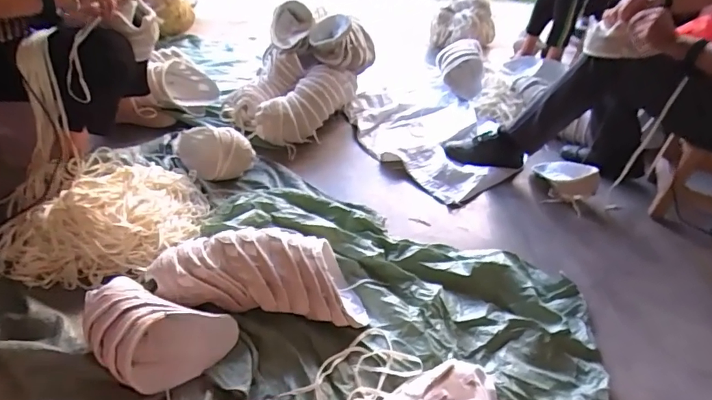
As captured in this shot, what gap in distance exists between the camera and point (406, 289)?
3.500ft

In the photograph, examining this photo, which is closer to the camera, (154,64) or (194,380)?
(194,380)

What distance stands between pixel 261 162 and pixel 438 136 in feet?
2.29

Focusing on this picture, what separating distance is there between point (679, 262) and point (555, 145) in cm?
54.7

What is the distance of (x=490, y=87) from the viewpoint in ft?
5.80

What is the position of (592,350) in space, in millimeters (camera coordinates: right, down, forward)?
(526, 336, 1007)

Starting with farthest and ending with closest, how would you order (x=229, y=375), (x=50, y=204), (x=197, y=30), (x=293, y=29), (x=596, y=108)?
(x=197, y=30) > (x=293, y=29) > (x=596, y=108) > (x=50, y=204) > (x=229, y=375)

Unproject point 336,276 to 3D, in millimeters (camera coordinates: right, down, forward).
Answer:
(-46, 182, 1082)

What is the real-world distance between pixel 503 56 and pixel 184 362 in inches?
82.05

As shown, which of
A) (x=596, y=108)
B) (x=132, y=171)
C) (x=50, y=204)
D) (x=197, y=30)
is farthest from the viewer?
(x=197, y=30)

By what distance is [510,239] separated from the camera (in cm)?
130.4

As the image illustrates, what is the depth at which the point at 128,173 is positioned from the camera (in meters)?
1.15

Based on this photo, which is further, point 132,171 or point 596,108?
point 596,108

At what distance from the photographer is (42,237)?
3.251 ft

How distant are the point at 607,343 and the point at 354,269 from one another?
64.8 centimetres

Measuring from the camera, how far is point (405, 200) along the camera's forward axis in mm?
1394

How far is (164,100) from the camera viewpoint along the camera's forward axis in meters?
1.45

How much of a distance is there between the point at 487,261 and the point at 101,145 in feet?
3.53

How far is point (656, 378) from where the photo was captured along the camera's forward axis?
3.281 ft

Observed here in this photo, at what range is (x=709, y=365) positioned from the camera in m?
1.06

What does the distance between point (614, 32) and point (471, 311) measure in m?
0.80

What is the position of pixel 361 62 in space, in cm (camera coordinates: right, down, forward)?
(2.0, -48.9, 161.2)

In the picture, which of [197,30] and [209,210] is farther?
[197,30]
